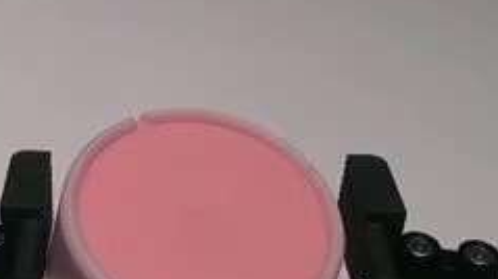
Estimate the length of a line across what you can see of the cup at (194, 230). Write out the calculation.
Actual size ≈ 5.3 cm
Edge pixels: (53, 239), (340, 222)
Size in pixels = √((340 − 53)² + (239 − 222)²) = 288 px
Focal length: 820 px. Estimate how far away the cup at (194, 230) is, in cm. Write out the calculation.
Depth = focal length × actual size / size in pixels = 820 × 5.3 / 288 = 15.1 cm
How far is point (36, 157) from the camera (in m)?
0.17
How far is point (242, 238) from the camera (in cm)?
14.9
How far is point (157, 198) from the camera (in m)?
0.15
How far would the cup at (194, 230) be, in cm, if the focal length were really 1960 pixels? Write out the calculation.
Depth = focal length × actual size / size in pixels = 1960 × 5.3 / 288 = 36.1 cm
